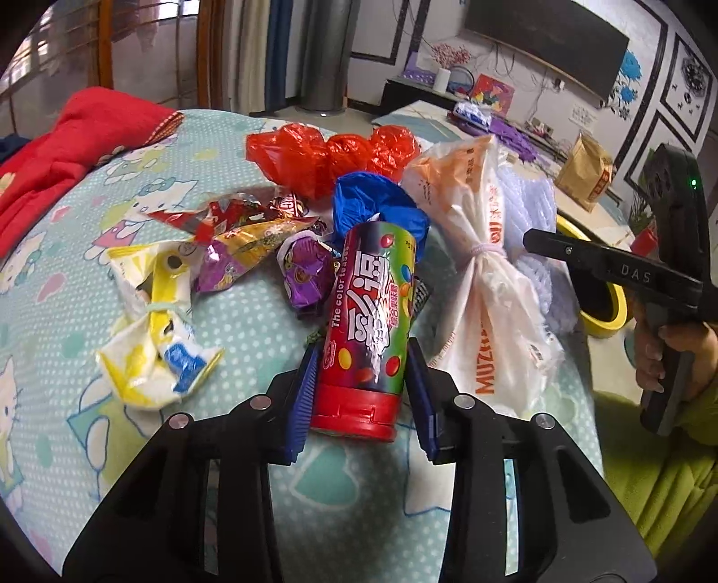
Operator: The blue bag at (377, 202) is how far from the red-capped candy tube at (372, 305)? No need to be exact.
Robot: 3 inches
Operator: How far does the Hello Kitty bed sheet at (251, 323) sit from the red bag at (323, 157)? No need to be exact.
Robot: 5 inches
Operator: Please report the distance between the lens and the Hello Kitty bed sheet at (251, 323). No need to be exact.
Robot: 5 inches
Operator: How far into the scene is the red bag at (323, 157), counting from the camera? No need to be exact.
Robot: 7 inches
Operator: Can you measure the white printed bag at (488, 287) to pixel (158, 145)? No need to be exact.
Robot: 16 inches
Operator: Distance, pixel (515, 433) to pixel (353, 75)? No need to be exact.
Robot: 107 inches
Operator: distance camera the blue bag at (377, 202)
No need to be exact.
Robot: 6 inches
